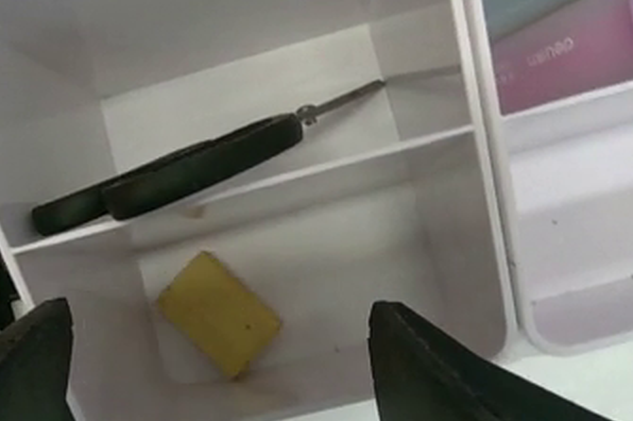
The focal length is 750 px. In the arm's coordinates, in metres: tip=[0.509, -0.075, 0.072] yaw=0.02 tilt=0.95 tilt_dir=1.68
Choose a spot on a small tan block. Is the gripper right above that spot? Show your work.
Small tan block: pixel (208, 301)
Spot straight below the gripper: (252, 311)
Offset right in the image ≈ -0.013 m
Offset up in the image ≈ 0.003 m
Image right, in the arm's axes = (cos(yaw), sin(yaw)) = (cos(0.02), sin(0.02)) = (1.000, 0.020)
Image up, in the arm's axes = (-sin(yaw), cos(yaw)) = (-0.020, 1.000)
Move = offset right * image right + offset up * image up = -0.013 * (1.000, 0.020) + 0.003 * (-0.020, 1.000) = (-0.013, 0.003) m
Target = tip + move = (0.509, -0.075) + (-0.013, 0.003) = (0.496, -0.072) m
Length of the move = sqrt((-0.013)^2 + 0.003^2) = 0.013 m
Lined up (within 0.02 m)? 0.013 < 0.02, so yes
